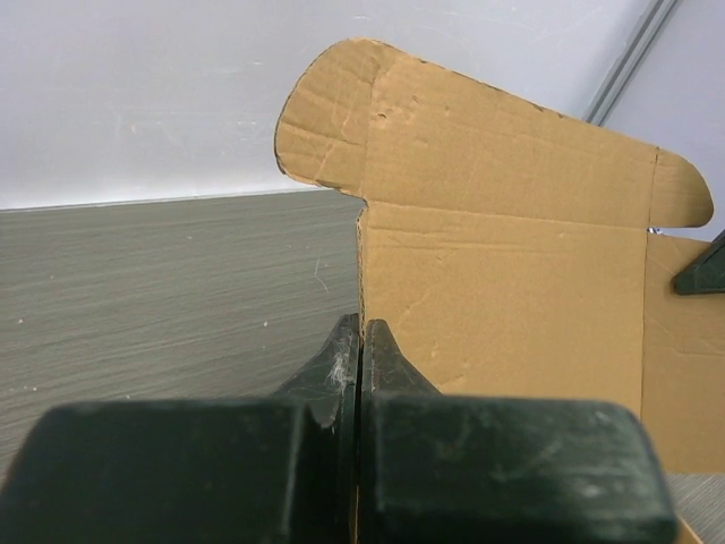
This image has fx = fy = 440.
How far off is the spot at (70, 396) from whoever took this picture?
Close to 328 millimeters.
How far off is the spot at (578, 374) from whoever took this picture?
Close to 266 millimeters.
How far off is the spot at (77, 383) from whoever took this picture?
Close to 337 millimeters.
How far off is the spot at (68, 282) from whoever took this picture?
Close to 403 millimeters.
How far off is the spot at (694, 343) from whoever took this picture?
Close to 312 millimeters.
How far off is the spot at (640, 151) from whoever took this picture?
Close to 296 millimeters.
